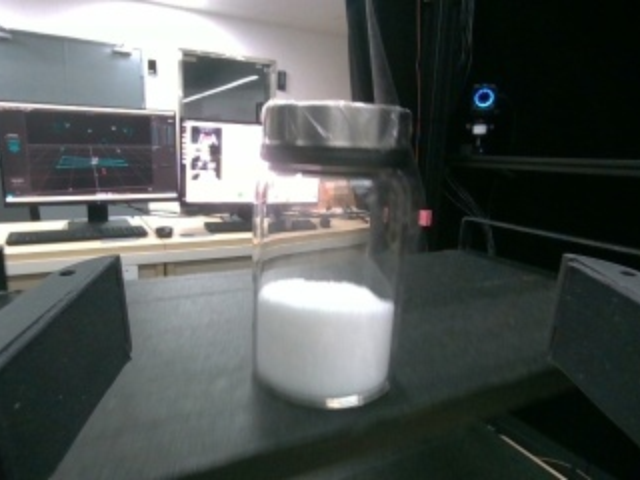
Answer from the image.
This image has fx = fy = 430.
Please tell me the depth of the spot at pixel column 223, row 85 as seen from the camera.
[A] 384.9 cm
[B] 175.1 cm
[A] 384.9 cm
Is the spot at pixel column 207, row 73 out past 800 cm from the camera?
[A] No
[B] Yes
[A] No
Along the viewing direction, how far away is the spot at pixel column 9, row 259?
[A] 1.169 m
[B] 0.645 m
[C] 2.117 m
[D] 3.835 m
[A] 1.169 m
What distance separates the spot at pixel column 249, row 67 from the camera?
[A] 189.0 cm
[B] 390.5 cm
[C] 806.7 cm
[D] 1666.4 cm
[B] 390.5 cm
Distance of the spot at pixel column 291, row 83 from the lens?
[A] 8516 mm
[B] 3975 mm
[B] 3975 mm
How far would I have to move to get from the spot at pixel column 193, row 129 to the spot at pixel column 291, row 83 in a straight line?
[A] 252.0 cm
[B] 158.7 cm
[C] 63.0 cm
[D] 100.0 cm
[A] 252.0 cm
